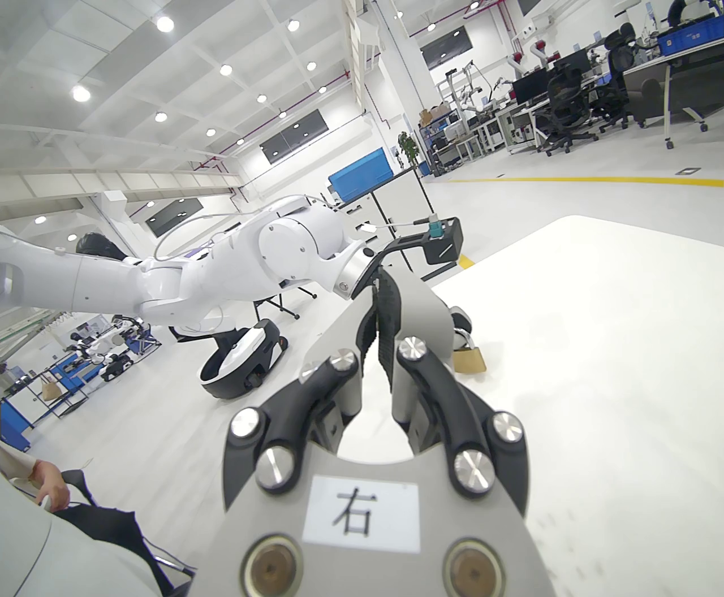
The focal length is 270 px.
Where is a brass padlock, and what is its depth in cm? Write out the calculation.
Location: (468, 361)
Edges: (470, 334), (470, 373)
Apparent size = 373 - 334 = 39 px
Physical size ≈ 5.3 cm
Depth = focal length · physical size / apparent size = 270 · 5.3 / 39 = 36.7 cm
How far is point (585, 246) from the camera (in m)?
0.434
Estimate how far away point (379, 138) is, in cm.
644.8
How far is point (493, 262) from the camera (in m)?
0.558
